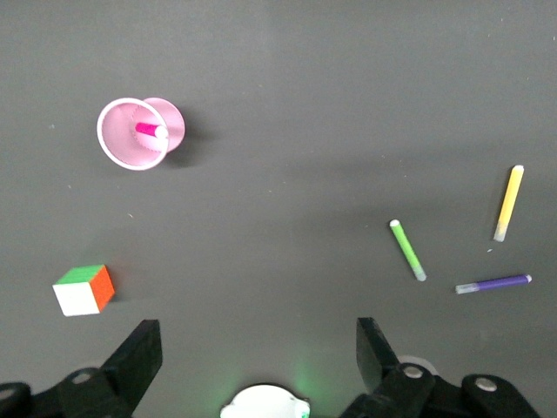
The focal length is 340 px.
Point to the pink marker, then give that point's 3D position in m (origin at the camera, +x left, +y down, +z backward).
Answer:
[151, 131], at (0.172, -0.107, -0.446)

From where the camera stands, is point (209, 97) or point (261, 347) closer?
point (209, 97)

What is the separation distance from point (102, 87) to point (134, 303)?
383 millimetres

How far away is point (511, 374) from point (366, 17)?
750 mm

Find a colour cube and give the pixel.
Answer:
(84,290)

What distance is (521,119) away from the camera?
1.689 ft

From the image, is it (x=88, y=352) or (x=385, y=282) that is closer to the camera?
(x=385, y=282)

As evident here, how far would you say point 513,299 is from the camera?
0.636m

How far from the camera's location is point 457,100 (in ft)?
1.654

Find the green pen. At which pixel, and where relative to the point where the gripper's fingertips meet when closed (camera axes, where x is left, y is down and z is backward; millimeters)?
(406,251), offset (-228, 4, -418)

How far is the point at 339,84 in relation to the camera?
49.6cm

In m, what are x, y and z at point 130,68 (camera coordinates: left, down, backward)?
(0.219, -0.209, -0.486)

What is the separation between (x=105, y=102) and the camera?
503 mm

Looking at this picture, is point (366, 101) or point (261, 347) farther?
point (261, 347)

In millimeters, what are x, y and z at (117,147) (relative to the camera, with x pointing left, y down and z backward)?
(219, -87, -450)

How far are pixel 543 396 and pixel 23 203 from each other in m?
1.095

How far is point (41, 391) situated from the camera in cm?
71.2

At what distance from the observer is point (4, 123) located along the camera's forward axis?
1.680 ft

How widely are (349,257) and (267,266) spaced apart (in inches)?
5.79

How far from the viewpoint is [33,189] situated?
1.807 ft
